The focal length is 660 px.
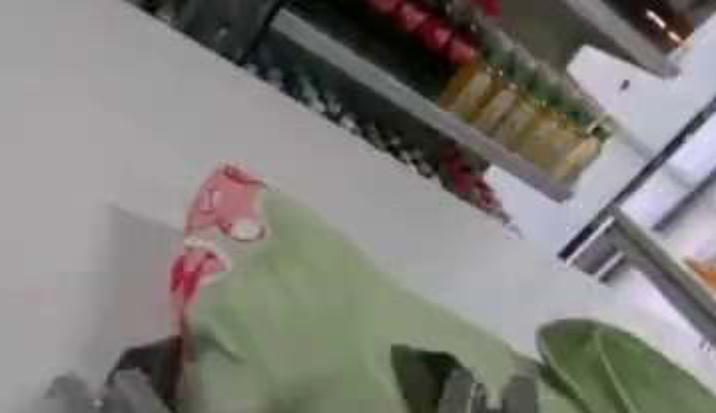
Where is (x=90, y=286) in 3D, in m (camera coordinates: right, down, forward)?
(-0.091, 0.027, 0.214)

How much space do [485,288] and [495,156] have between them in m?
1.075

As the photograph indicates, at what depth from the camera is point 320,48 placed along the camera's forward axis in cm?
128.1

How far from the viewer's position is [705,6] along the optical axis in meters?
1.563

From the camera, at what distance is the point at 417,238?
19.47 inches

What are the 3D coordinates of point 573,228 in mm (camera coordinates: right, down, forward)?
(786, 81, 2618)

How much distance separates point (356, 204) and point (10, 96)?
0.249 m

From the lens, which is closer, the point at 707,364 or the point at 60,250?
the point at 60,250

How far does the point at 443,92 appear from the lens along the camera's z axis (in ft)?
4.852

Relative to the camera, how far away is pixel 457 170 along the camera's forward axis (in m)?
1.686

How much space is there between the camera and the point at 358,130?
4.738 ft

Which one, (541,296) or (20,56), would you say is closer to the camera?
(20,56)

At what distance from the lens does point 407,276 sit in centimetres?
42.0

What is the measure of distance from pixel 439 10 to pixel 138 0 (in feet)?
1.966

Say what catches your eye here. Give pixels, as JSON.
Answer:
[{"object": "green fabric", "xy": [348, 324]}]

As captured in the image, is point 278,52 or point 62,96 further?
point 278,52

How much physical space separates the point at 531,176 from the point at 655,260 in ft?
1.053

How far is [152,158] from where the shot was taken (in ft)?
1.035
